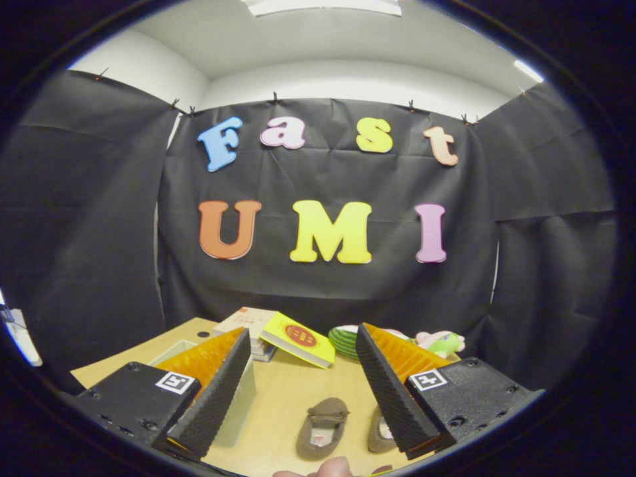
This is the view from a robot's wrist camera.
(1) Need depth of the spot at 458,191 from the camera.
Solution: Looks like 0.852 m.
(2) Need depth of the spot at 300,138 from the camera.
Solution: Looks like 0.925 m.
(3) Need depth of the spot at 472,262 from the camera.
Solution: Looks like 0.827 m.
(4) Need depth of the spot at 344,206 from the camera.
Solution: Looks like 0.916 m.
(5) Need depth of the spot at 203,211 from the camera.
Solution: Looks like 0.927 m.
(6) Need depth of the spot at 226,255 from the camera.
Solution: Looks like 0.914 m.
